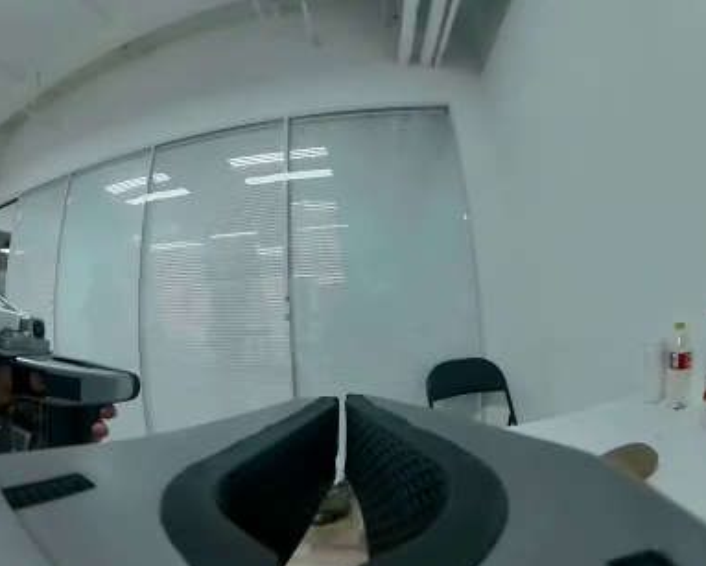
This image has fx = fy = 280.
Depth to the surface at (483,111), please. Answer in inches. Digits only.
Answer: 63.5
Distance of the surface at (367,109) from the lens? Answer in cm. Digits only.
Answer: 164.8
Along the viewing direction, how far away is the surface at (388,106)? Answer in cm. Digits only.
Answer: 163.8
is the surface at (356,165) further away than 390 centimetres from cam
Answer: no
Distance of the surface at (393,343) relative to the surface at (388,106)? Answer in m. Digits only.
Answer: 1.523
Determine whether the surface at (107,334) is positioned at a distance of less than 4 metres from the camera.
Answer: yes
